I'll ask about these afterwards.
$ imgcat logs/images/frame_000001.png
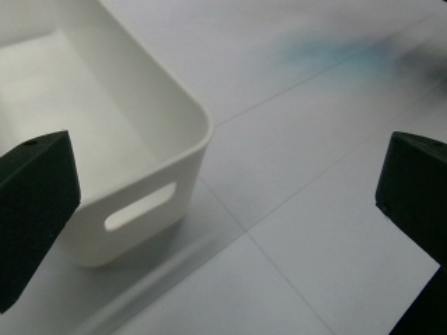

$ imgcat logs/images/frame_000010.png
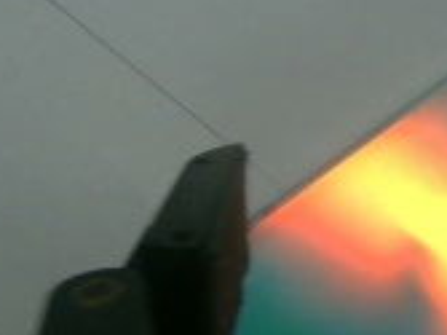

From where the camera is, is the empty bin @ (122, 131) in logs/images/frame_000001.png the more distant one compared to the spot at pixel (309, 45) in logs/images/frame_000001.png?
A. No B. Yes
A
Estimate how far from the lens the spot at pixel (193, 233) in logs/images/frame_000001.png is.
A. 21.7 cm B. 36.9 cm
A
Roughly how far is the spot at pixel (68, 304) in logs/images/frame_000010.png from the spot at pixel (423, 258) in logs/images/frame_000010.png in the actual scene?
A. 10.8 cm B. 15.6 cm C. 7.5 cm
A
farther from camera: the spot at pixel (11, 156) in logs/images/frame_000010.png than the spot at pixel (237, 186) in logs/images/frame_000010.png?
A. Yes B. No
A
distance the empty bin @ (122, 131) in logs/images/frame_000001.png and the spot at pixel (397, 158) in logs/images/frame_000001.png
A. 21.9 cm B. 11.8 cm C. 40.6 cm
A
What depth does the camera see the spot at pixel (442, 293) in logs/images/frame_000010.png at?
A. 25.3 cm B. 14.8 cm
B
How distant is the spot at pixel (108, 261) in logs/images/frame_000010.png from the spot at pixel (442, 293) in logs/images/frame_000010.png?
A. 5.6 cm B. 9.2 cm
B
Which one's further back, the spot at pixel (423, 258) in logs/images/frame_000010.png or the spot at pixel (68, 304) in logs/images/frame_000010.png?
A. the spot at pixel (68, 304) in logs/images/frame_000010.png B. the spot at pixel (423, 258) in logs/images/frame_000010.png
B
